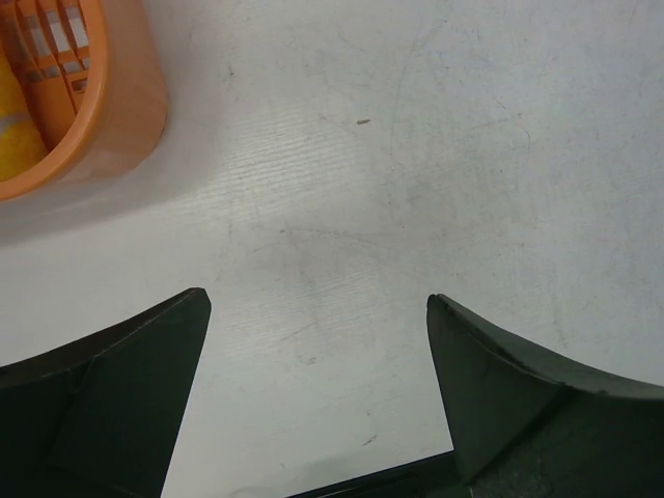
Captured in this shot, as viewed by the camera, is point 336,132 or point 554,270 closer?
point 336,132

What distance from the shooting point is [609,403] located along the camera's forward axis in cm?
5.3

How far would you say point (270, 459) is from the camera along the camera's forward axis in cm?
41.6

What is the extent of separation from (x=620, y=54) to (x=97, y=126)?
44.2 centimetres

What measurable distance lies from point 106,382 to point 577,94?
0.442 metres

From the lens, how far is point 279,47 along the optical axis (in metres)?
0.357

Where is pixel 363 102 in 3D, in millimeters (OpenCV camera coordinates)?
(31, -137, 368)

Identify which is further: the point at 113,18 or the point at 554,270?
the point at 554,270

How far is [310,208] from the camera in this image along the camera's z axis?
380 millimetres

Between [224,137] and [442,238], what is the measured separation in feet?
0.731

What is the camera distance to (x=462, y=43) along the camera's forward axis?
1.199 feet

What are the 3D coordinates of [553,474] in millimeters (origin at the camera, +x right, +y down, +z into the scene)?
(38, 37, 68)

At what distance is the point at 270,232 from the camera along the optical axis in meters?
0.381

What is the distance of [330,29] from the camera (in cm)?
35.7

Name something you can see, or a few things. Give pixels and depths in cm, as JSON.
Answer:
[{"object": "orange basket", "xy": [126, 115], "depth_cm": 24.4}]

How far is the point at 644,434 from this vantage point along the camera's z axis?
48 millimetres

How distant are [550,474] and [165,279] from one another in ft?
1.206

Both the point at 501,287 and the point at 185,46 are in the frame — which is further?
the point at 501,287
